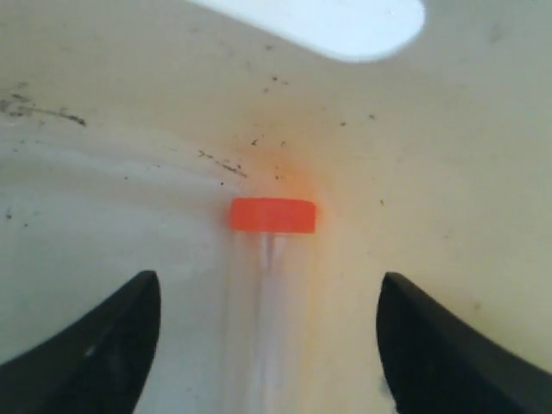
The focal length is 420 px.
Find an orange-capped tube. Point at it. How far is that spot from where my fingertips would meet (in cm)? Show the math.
Where the fingertips would meet: pixel (272, 301), depth ≈ 12.0 cm
Orange-capped tube: pixel (269, 254), depth ≈ 17.2 cm
Forward = object depth - fingertip depth = 17.2 - 12.0 = 5.2 cm
Right of the fingertips ≈ -0.2 cm
Down from the fingertips ≈ -0.5 cm
Total distance = √(forward² + right² + down²) = √(5.2² + (-0.2)² + (-0.5)²) = 5.2 cm
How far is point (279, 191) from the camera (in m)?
0.175
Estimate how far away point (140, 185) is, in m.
0.155
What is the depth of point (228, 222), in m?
0.166
